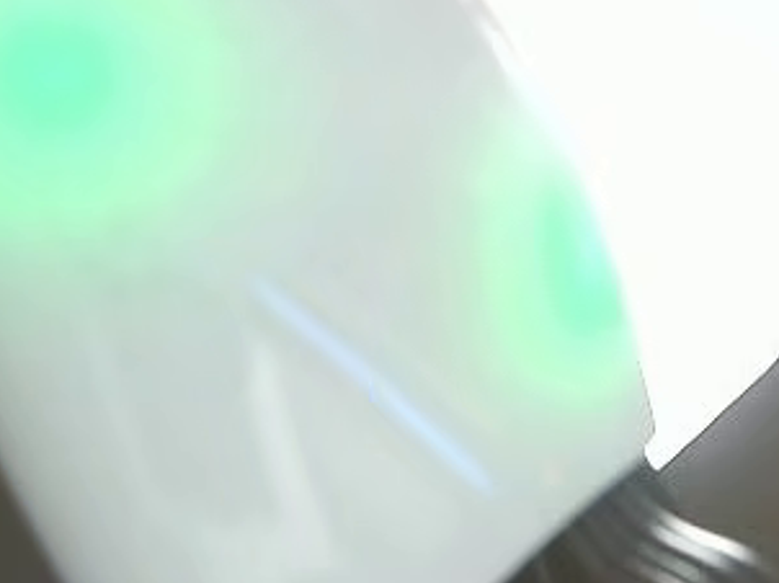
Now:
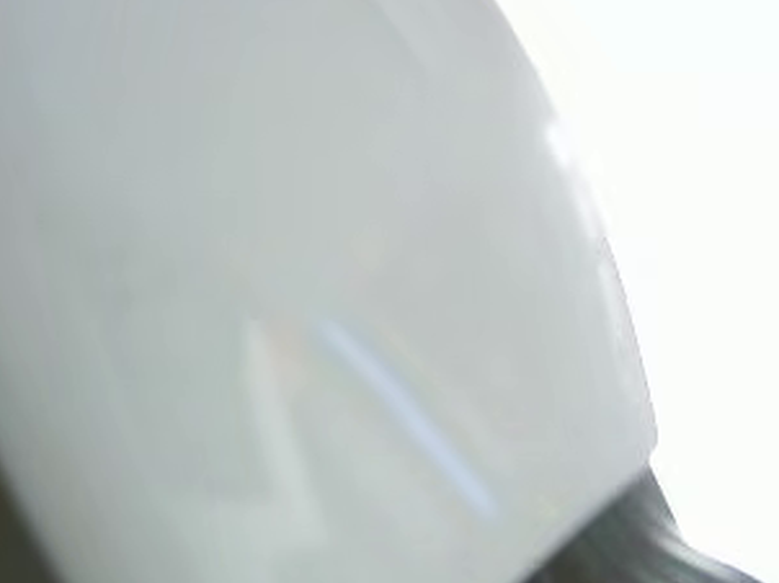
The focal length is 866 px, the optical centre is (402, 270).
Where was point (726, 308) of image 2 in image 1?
[591, 116]
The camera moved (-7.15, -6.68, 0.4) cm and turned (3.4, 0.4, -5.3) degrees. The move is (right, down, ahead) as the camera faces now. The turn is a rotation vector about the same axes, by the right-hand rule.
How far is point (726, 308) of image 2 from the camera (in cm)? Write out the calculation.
Match in image 1: (591, 116)
Lens distortion: small
Without the rotation = (591, 116) rotated by (-3.4, -0.4, 5.3) degrees = (594, 186)
Disparity in x = 594 - 726 = -132 px
Pixels from centre = 594 - 402 = 192 px
Depth = (focal length × move right - pixels from centre × move ahead) / disparity = (866 × (-7.15) - 192 × 0.4) / (-132) = (-6191.9 - 76.8) / (-132) = -6268.7 / (-132) = 47.5 cm
